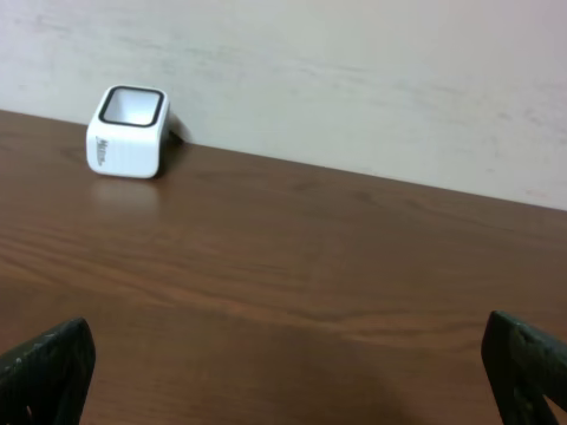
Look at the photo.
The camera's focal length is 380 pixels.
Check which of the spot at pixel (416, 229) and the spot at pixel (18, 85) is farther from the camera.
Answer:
spot at pixel (18, 85)
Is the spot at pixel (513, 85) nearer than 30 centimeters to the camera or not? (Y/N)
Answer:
N
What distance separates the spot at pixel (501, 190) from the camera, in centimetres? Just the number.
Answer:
61
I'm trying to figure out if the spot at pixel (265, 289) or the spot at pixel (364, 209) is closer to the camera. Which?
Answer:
spot at pixel (265, 289)
